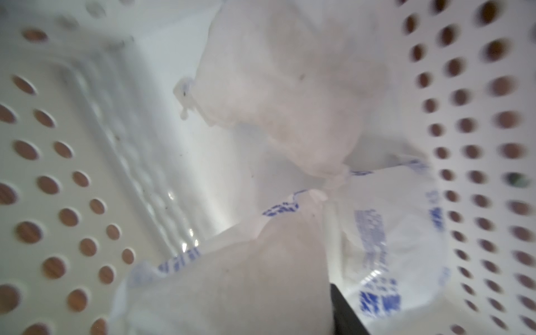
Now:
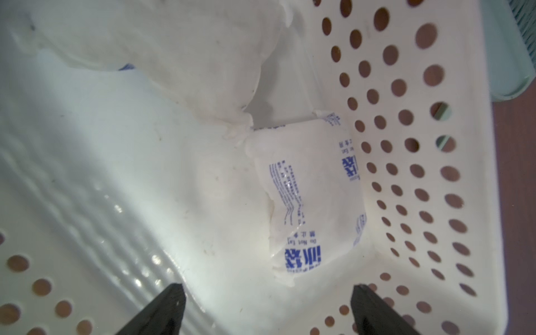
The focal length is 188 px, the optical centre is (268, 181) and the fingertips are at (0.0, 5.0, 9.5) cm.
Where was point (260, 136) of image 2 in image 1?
[351, 184]
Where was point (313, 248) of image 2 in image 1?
[393, 295]
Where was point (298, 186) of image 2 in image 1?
[385, 235]
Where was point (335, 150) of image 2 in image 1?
[420, 199]
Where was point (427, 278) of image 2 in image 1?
out of view
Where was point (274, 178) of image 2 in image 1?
[358, 224]
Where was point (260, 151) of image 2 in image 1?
[349, 197]
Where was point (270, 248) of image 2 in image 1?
[343, 287]
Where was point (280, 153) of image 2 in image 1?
[369, 202]
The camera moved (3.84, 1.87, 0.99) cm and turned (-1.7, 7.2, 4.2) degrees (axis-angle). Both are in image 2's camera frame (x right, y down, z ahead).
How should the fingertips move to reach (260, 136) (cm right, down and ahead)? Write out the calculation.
In image 1: (351, 184)
Lens distortion: small
Corrected for the turn = (351, 184) rotated by (1.7, -7.2, -4.2) degrees = (324, 173)
Disparity in x = 324 - 260 = 64 px
Pixels from centre = 324 - 268 = 56 px
Depth = (focal length * move right - pixels from centre * move ahead) / disparity = (188 * 3.84 - 56 * 0.99) / 64 = (721.92 - 55.44) / 64 = 666.48 / 64 = 10.4 cm
Right of the camera: about -0.4 cm
Down from the camera: about -2.3 cm
From the fingertips = (right, down, depth) - fingertips = (-0.4, -2.3, 10.4) - (0.0, 5.0, 9.5) = (-0.4, -7.3, 0.9) cm
Between the fingers? no
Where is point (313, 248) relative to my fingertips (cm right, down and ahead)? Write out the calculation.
In image 1: (393, 295)
Lens distortion: small
Corrected for the turn = (393, 295) rotated by (1.7, -7.2, -4.2) degrees = (367, 272)
Disparity in x = 367 - 313 = 54 px
Pixels from centre = 367 - 268 = 99 px
Depth = (focal length * move right - pixels from centre * move ahead) / disparity = (188 * 3.84 - 99 * 0.99) / 54 = (721.92 - 98.01) / 54 = 623.91 / 54 = 11.6 cm
Right of the camera: about 2.8 cm
Down from the camera: about 3.8 cm
From the fingertips = (right, down, depth) - fingertips = (2.8, 3.8, 11.6) - (0.0, 5.0, 9.5) = (2.8, -1.2, 2.1) cm
Between the fingers? no
